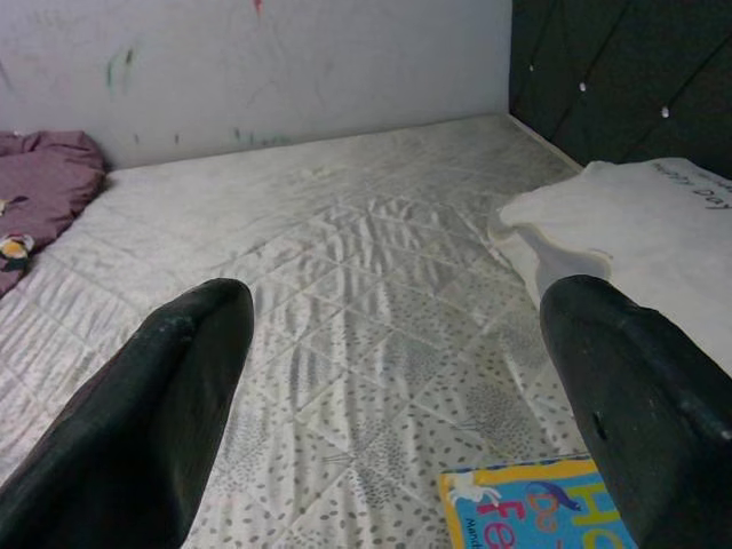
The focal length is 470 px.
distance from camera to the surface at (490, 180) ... 1.07 m
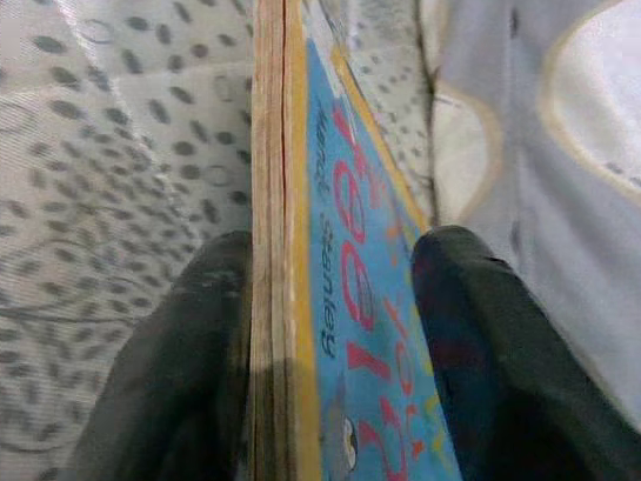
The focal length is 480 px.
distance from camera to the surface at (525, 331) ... 0.07 m
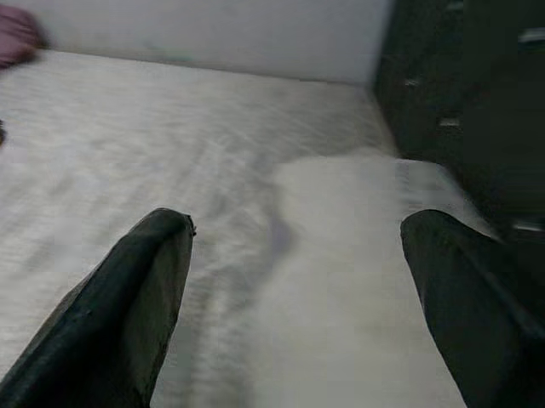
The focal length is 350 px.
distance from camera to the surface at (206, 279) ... 0.55 m
